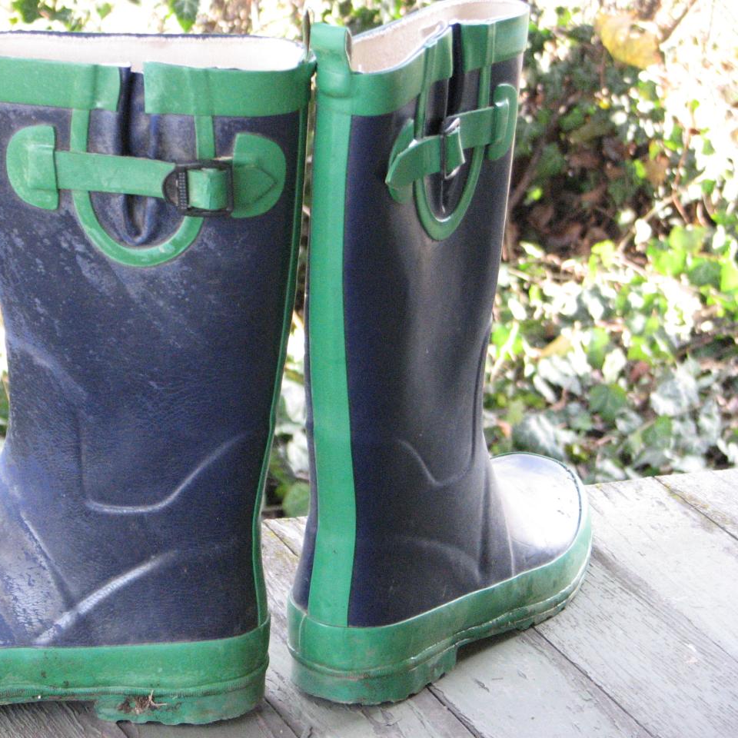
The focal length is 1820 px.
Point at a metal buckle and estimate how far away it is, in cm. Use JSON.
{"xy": [181, 187], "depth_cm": 84.4}
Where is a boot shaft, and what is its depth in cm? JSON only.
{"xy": [139, 304], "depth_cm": 88.1}
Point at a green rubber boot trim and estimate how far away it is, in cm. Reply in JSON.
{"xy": [332, 329], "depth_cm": 91.1}
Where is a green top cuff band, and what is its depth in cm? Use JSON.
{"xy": [155, 86], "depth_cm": 83.1}
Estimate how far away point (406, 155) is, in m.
0.869
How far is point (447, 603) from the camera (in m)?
1.013
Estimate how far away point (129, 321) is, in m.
0.886
